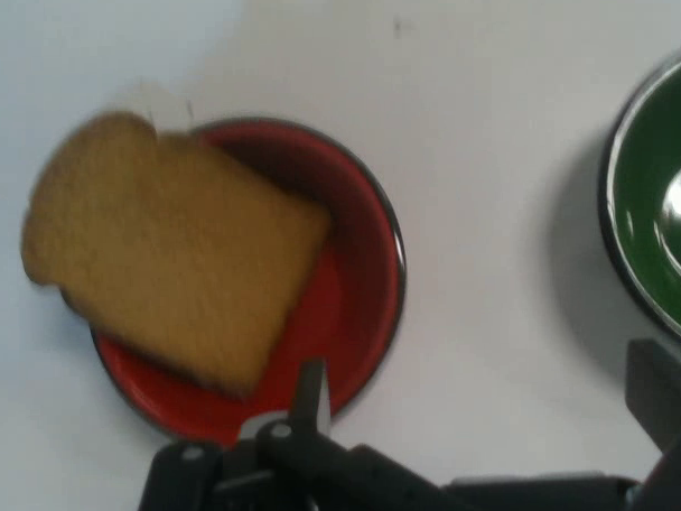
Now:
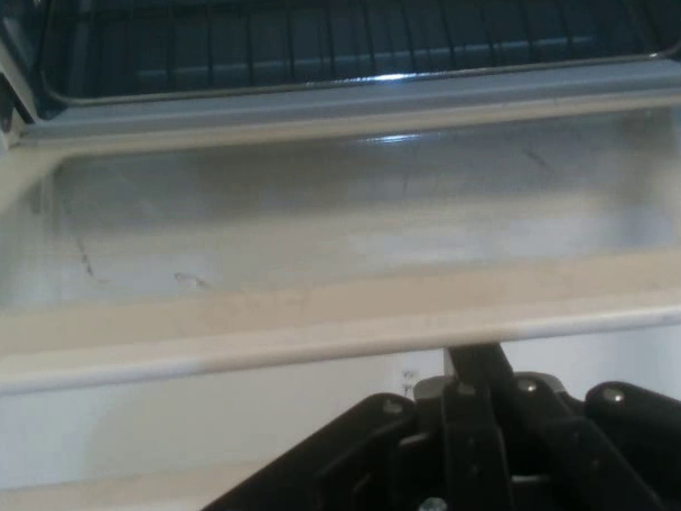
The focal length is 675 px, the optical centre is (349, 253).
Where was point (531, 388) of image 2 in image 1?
on the gripper
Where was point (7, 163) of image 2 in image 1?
out of view
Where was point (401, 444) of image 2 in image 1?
moved
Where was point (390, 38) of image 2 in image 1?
out of view
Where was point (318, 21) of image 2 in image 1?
out of view
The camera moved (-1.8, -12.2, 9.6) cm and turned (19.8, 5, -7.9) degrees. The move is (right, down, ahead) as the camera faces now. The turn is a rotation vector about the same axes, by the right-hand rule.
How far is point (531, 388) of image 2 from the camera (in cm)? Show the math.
In image 1: it moves with the camera, so can't triangulate
Depth by eye ≈ 13.7 cm
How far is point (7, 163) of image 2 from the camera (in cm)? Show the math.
In image 1: out of view, so can't triangulate
Depth by eye ≈ 37.5 cm
